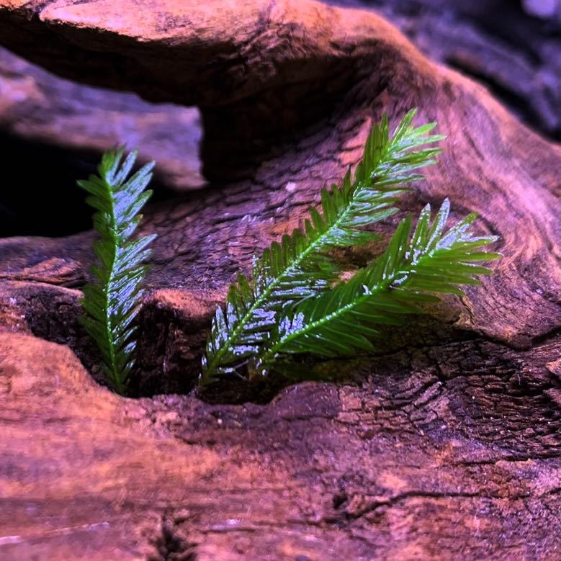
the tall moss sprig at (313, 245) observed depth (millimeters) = 71
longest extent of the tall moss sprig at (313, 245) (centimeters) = 3
